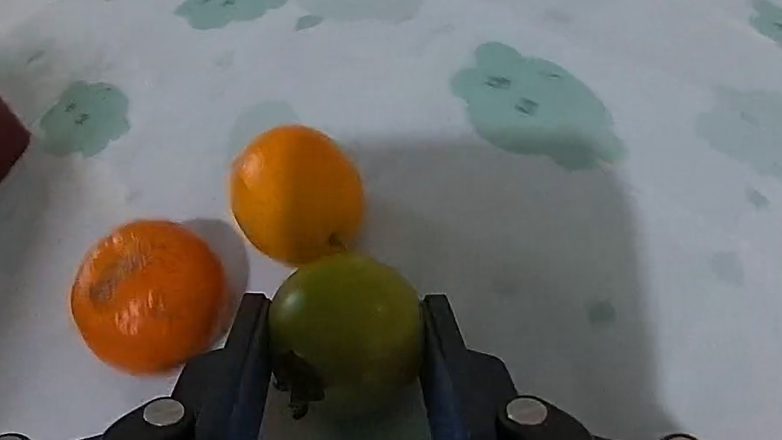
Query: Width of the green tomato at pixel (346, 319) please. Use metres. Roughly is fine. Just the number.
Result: 0.03
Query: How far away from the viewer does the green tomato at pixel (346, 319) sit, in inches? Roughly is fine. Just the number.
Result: 4
